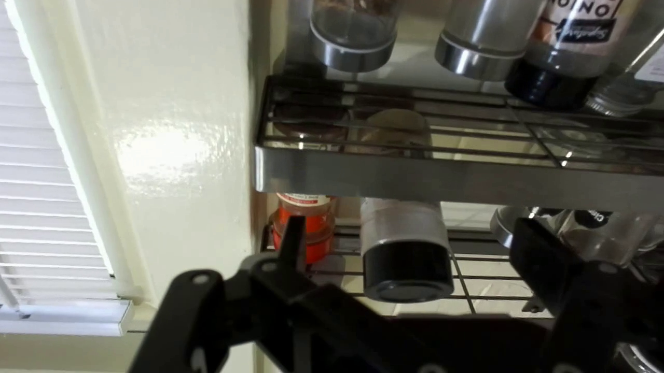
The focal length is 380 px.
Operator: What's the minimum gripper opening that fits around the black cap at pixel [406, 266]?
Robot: 41 millimetres.
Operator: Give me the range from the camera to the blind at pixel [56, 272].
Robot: 457 millimetres.
